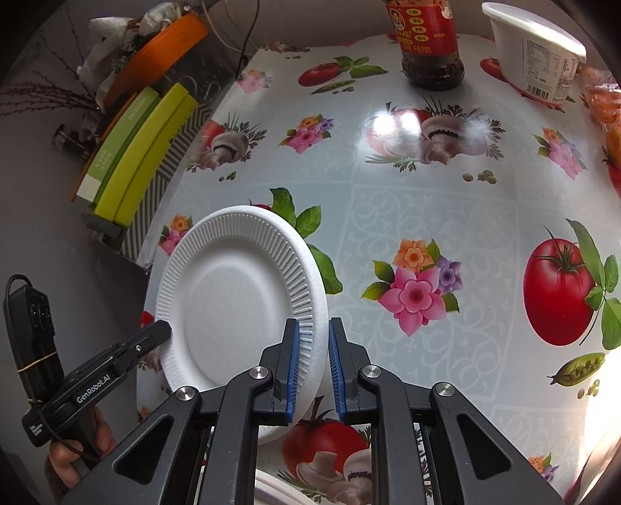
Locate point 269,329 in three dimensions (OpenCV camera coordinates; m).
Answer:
(-0.025, 0.040, 0.141)

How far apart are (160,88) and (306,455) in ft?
1.884

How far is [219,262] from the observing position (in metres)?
0.173

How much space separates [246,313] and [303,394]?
66mm

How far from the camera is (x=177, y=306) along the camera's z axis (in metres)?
0.186

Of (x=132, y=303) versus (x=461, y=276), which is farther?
(x=132, y=303)

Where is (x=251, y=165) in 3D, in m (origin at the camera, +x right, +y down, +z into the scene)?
(-0.063, -0.106, 0.236)

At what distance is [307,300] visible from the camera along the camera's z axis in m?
0.125

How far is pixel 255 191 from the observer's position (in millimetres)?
218

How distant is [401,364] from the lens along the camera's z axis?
0.121 metres

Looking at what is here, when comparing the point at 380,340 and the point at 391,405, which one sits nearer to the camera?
the point at 391,405

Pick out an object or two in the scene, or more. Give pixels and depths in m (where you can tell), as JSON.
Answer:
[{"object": "floral tablecloth", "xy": [446, 217], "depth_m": 0.132}, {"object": "sauce jar", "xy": [431, 42]}]

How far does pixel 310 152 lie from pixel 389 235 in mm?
113

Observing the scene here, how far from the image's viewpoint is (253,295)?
0.153m

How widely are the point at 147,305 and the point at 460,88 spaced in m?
0.414

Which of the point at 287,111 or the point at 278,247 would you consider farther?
the point at 287,111

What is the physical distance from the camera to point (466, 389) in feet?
0.324

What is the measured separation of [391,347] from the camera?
0.127 meters
